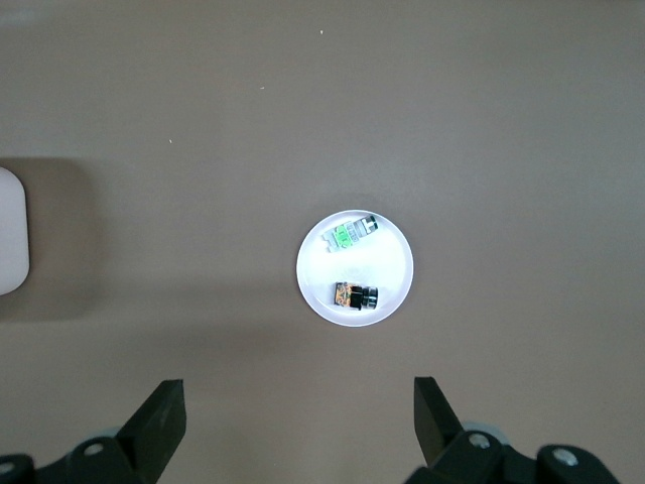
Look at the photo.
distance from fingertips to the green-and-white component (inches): 17
